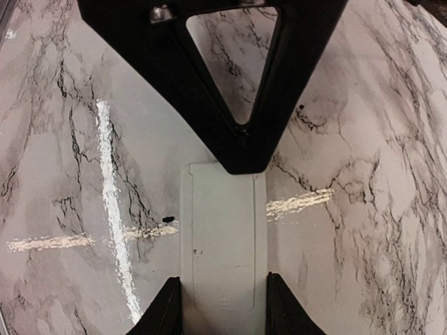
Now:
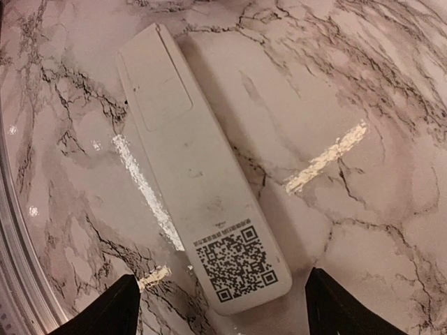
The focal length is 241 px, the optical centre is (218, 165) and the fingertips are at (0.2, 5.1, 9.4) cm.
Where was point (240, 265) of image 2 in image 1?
out of view
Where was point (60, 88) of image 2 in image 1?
[76, 121]
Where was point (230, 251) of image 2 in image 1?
out of view
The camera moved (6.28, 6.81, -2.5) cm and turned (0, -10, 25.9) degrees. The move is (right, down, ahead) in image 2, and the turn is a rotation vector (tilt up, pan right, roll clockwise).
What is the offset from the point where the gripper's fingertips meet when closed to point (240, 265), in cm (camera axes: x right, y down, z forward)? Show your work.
In image 1: out of view, so can't triangulate
Depth by eye ~ 8.8 cm
Right of the camera ~ 0.9 cm
Down from the camera ~ 3.9 cm
From the fingertips = (right, down, depth) - fingertips = (0.9, 3.9, 8.8) - (0.2, 5.1, 9.4) = (0.7, -1.2, -0.6) cm
Would closing now pinch that exact spot? maybe
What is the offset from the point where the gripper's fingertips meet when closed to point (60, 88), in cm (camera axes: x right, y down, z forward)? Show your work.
In image 1: (76, 121)
Lens distortion: too large to triangulate
Depth by eye ~ 15.4 cm
Right of the camera ~ -12.3 cm
Down from the camera ~ -6.1 cm
From the fingertips = (right, down, depth) - fingertips = (-12.3, -6.1, 15.4) - (0.2, 5.1, 9.4) = (-12.5, -11.2, 6.0) cm
Would closing now pinch that exact spot? no
